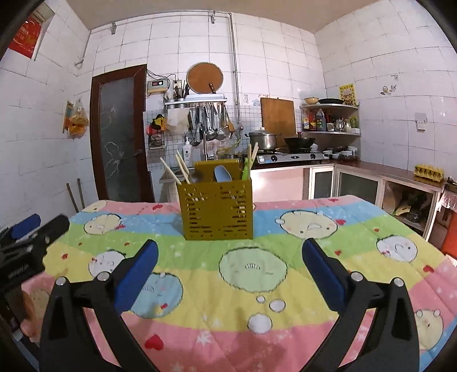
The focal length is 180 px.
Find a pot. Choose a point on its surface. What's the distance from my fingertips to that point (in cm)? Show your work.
Where the fingertips would meet: at (230, 236), depth ≈ 12.9 cm
Pot: at (265, 138), depth ≈ 142.8 cm
Ahead = object depth − fingertip depth = 142.8 − 12.9 = 129.9 cm
Right of the fingertips ≈ 30.7 cm
Down from the fingertips ≈ -44.9 cm
Straight-line distance = √(ahead² + right² + down²) = √(129.9² + 30.7² + (-44.9)²) = 140.8 cm
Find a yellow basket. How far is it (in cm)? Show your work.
Location: (216, 211)
Opposite edges: (181, 212), (252, 209)
Apparent span = √((252 − 181)² + (212 − 209)²) = 71 px
True span ≈ 15.1 cm
Depth = focal length × true span ÷ apparent span = 180 × 15.1 ÷ 71 = 38.3 cm
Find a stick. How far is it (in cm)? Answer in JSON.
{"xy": [186, 176], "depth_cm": 40.0}
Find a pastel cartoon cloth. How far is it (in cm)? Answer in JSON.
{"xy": [222, 305], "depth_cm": 19.8}
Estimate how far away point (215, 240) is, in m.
0.377
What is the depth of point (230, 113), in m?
1.680
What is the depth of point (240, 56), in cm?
156.4
